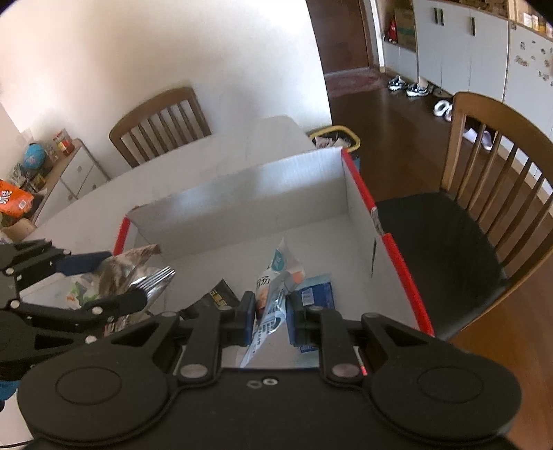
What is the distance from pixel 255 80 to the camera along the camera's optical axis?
105.1cm

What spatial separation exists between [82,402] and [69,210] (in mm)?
832

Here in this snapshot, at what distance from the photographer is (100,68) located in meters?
0.801

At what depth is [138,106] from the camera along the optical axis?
95.1 centimetres

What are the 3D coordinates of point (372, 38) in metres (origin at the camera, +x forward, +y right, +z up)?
(2.046, 1.123, 2.175)

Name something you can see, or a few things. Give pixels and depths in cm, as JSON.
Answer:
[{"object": "white pouch", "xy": [273, 298], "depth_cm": 12.5}, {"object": "blue packet", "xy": [316, 293], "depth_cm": 26.4}]

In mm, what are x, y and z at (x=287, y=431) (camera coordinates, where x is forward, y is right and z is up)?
(37, 3, -36)

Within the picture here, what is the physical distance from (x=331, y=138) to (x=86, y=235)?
1232mm

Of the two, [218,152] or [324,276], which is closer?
[324,276]

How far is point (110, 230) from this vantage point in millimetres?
474

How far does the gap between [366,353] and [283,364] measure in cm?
18.9

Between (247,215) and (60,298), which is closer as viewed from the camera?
(247,215)

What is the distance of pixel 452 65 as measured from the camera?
1262 mm

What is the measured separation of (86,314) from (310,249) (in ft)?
0.831

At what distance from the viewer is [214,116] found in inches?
45.37

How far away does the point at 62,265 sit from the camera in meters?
0.158

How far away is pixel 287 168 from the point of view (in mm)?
270

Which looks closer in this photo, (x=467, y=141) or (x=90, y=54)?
(x=90, y=54)
